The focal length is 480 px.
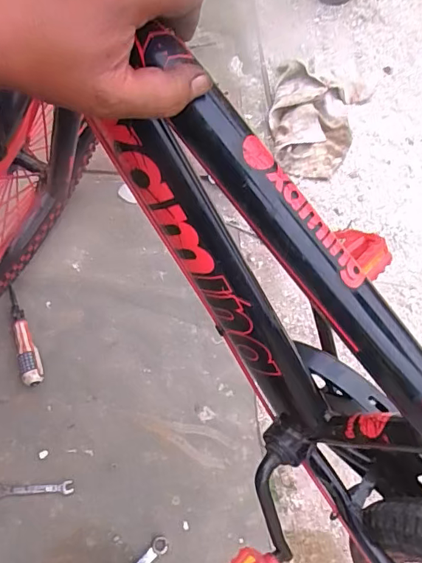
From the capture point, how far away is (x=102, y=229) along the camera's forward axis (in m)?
0.886

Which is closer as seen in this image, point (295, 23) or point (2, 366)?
point (2, 366)

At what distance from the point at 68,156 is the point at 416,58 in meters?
0.940

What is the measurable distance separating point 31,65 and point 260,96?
873mm

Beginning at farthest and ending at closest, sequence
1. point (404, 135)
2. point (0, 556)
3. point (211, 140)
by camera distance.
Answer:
point (404, 135) > point (0, 556) > point (211, 140)

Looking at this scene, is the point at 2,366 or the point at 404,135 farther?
the point at 404,135

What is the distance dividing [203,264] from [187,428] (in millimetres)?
439

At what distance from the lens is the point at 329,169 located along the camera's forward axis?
3.207 feet

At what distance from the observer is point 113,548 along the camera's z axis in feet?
2.179

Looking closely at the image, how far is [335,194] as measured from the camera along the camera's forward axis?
0.969 meters

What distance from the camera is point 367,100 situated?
1056 mm

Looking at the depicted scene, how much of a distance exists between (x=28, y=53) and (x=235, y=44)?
35.90 inches

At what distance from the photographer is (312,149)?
38.74 inches

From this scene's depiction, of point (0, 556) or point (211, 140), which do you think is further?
point (0, 556)

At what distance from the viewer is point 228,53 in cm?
105.1

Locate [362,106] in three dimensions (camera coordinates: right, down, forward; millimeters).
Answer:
(326, -378, 1043)

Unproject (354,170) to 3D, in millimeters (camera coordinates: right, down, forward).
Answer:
(293, -227, 991)

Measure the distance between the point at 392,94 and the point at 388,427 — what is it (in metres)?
0.919

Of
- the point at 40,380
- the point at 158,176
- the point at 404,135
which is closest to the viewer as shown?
the point at 158,176

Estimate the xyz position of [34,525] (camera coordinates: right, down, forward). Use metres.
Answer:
(-0.250, 0.345, 0.666)

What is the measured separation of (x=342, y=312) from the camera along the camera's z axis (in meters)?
0.301

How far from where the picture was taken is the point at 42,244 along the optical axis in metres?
0.859

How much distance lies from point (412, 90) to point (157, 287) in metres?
0.741
